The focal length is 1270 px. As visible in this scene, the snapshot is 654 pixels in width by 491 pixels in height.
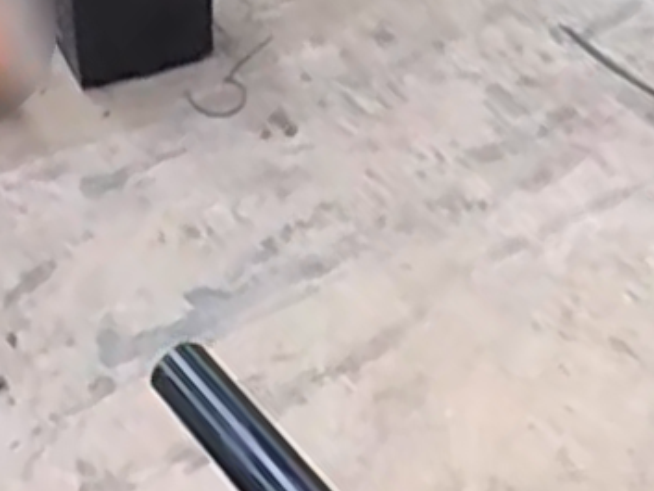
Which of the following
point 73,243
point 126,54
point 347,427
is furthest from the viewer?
point 126,54

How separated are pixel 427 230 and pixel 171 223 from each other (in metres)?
0.254

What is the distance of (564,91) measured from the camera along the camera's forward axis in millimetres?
1409

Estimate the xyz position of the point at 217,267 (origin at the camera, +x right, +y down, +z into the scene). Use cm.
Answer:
(-10.4, 2.1, 120.3)

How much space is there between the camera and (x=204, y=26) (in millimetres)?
1369

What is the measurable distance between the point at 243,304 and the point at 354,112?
307 mm

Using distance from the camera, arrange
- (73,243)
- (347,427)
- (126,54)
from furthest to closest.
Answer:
1. (126,54)
2. (73,243)
3. (347,427)

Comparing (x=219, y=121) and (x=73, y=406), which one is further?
(x=219, y=121)

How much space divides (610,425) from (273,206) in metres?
0.378

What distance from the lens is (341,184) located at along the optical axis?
1294 mm

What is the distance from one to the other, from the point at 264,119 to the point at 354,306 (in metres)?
0.274

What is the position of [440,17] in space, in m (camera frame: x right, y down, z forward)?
(0.133, -0.269, 1.498)

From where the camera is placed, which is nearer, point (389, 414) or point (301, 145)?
point (389, 414)

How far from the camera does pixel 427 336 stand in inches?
46.78

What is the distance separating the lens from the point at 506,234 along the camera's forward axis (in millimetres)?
1265

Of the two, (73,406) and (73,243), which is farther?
(73,243)

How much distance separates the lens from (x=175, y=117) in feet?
4.409

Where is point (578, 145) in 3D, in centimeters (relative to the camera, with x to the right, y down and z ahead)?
(26.6, -10.6, 135.8)

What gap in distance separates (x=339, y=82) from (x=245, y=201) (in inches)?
8.83

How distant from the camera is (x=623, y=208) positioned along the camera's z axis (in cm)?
131.3

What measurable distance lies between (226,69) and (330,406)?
0.462 metres

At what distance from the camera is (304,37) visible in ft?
4.773

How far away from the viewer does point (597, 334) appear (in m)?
1.154
